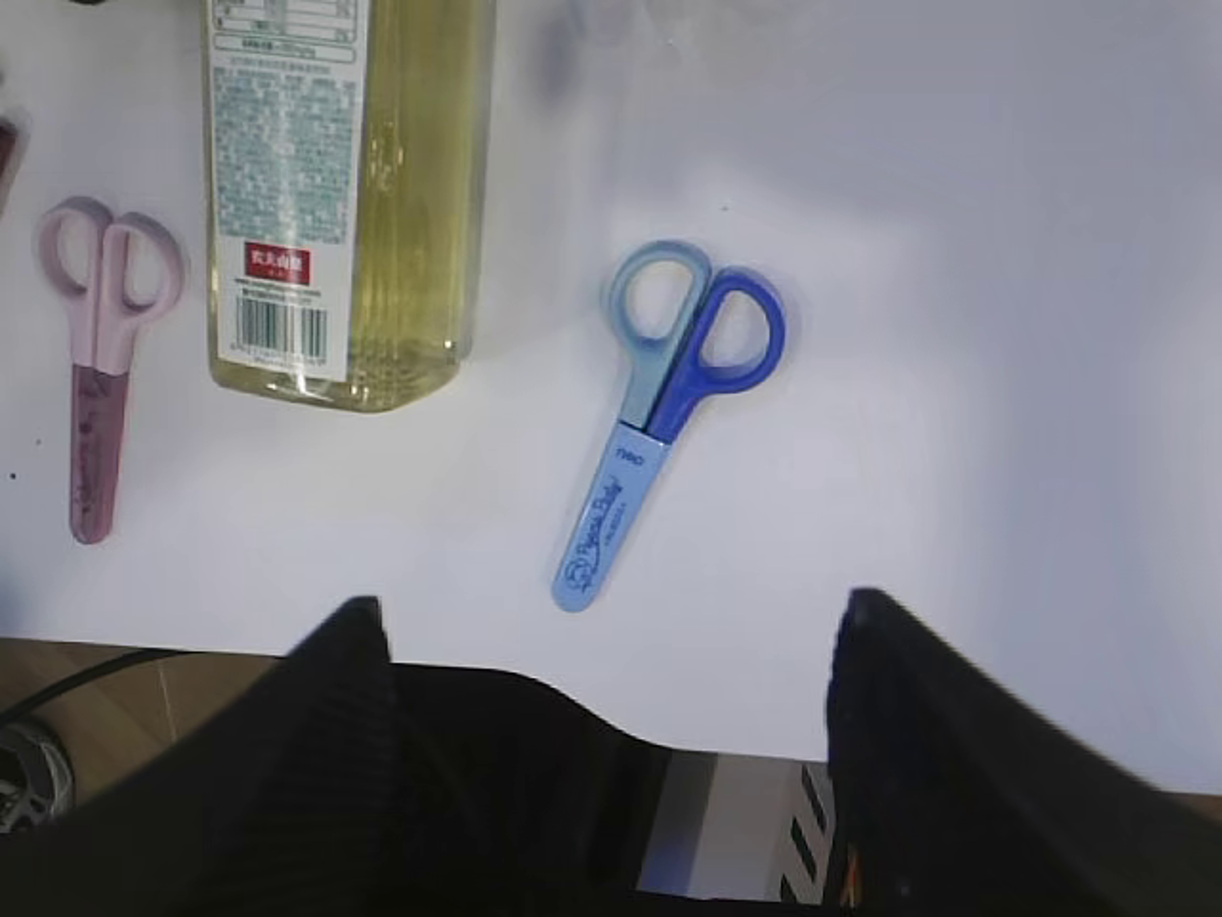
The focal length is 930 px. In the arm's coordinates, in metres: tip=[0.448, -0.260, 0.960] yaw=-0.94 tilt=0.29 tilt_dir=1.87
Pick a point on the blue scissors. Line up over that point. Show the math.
Blue scissors: at (661, 409)
Going straight down, the gripper lands at: (748, 330)
Gap right in the picture ≈ -0.024 m
Gap up in the picture ≈ -0.024 m
Picture right, in the arm's axes = (cos(yaw), sin(yaw)) = (cos(-0.94), sin(-0.94)) = (0.590, -0.808)
Picture up, in the arm's axes = (-sin(yaw), cos(yaw)) = (0.808, 0.590)
Move = gap right × picture right + gap up × picture up = -0.024 × (0.590, -0.808) + (-0.024) × (0.808, 0.590) = (-0.034, 0.005) m
Goal = tip + move = (0.448, -0.260) + (-0.034, 0.005) = (0.414, -0.255) m
Distance to move = √((-0.034)² + 0.005²) = 0.034 m
Lined up before the move (within 0.02 m)? 0.034 ≥ 0.02, so no
